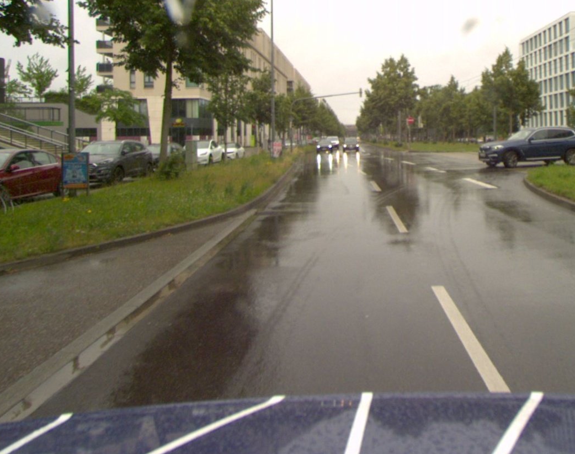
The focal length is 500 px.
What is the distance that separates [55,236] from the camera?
26.8 ft

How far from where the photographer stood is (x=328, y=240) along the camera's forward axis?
26.0 feet

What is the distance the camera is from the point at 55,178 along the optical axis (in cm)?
1489

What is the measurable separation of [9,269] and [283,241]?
3581 millimetres

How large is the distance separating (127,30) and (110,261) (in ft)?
39.4

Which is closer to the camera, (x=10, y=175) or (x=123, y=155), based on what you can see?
(x=10, y=175)

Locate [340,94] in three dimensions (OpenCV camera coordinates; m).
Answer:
(5.35, -12.89, 47.29)

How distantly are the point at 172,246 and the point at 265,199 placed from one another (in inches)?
195

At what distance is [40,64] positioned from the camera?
7088 cm

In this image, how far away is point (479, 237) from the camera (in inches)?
315

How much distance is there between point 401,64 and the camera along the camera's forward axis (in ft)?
164

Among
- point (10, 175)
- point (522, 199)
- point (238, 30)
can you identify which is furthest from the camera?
point (238, 30)

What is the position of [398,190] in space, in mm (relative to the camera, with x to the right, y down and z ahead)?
(11429, -3737, 49697)

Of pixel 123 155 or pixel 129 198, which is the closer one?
pixel 129 198

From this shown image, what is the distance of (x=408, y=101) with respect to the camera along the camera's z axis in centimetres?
4870

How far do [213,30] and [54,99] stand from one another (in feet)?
199

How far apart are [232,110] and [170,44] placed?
9.36m

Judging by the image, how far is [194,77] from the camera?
51.6ft

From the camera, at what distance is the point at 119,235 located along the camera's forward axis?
8640 millimetres

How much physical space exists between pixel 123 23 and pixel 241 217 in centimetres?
921

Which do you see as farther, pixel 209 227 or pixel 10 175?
pixel 10 175

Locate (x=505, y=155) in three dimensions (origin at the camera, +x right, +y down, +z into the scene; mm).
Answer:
(9017, -2855, 19293)

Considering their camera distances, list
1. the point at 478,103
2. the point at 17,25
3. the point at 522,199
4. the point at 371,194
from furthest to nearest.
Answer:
the point at 478,103 > the point at 371,194 > the point at 522,199 > the point at 17,25
